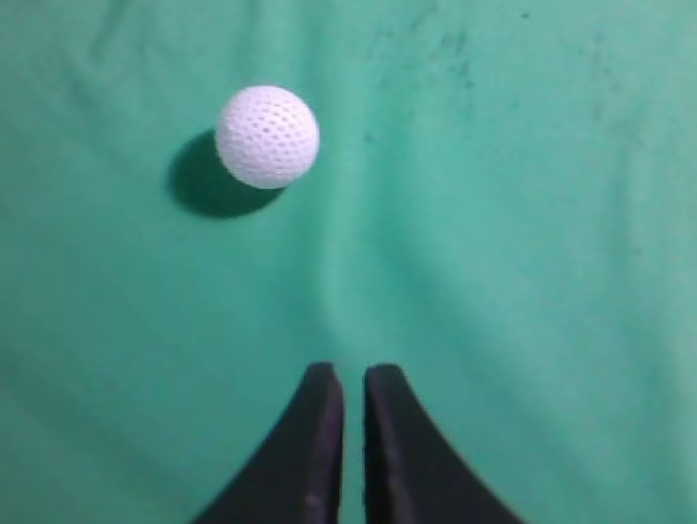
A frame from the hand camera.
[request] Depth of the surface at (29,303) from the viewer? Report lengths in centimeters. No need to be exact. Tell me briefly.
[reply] Relative to the camera, the surface at (29,303) sits at a depth of 28 cm.
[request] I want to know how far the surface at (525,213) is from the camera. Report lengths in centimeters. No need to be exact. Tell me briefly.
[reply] The camera is separated from the surface at (525,213) by 29 cm.
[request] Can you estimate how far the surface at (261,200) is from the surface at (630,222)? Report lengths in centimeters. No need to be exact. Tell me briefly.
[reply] The straight-line distance between the surface at (630,222) and the surface at (261,200) is 16 cm.
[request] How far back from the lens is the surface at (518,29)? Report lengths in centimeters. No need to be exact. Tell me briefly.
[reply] The camera sees the surface at (518,29) at a depth of 31 cm.
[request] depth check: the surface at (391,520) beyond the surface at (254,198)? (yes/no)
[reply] No
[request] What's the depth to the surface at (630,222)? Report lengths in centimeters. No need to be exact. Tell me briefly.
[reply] The camera sees the surface at (630,222) at a depth of 29 cm.
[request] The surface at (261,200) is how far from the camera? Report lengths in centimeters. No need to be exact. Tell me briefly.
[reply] From where the picture was taken, the surface at (261,200) is about 29 cm away.
